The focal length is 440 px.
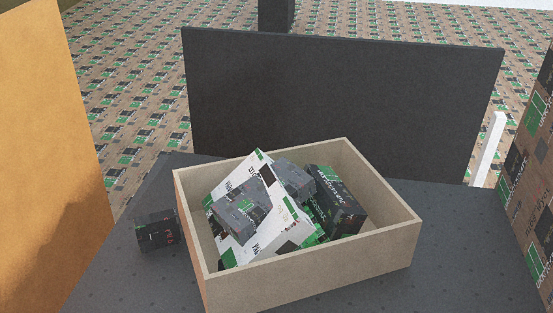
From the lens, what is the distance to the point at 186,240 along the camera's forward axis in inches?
35.01

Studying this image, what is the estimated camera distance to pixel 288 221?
756 millimetres

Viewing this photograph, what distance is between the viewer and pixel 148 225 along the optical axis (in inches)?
33.42

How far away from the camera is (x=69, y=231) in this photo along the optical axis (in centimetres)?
112.0

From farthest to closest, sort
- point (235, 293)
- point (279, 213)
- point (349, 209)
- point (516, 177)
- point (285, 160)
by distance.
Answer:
1. point (516, 177)
2. point (285, 160)
3. point (349, 209)
4. point (279, 213)
5. point (235, 293)

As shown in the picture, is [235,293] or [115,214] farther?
[115,214]

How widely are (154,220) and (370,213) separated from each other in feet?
1.491

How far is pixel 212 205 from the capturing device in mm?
827

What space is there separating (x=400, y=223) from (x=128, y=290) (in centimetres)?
50.8

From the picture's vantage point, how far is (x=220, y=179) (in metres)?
0.956

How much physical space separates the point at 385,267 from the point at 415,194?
0.885 ft

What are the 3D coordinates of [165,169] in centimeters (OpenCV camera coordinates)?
(-27.9, 3.4, 110.9)

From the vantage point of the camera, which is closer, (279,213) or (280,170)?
(279,213)

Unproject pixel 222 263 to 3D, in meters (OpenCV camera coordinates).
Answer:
(-0.105, 0.206, 0.848)

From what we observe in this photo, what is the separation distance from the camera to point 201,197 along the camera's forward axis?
966 mm

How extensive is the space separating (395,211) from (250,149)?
0.684 meters

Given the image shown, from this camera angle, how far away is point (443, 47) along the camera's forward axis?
117.4cm

